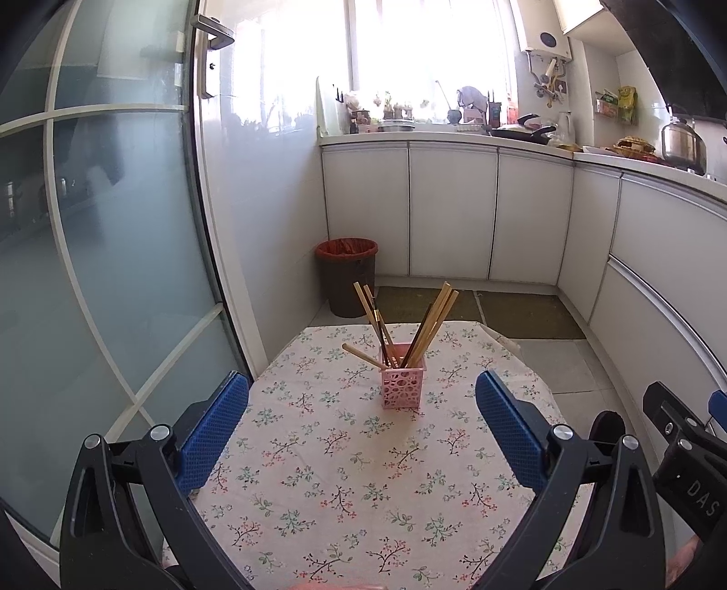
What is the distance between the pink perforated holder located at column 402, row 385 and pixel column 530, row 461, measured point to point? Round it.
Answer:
16 inches
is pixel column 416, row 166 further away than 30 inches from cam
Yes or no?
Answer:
Yes
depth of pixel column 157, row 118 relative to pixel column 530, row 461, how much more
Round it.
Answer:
8 inches
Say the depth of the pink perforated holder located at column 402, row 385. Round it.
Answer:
18 inches
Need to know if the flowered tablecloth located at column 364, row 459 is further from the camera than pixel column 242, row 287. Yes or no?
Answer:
No
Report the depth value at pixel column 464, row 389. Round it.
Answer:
20 inches
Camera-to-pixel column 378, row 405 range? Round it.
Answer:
19 inches
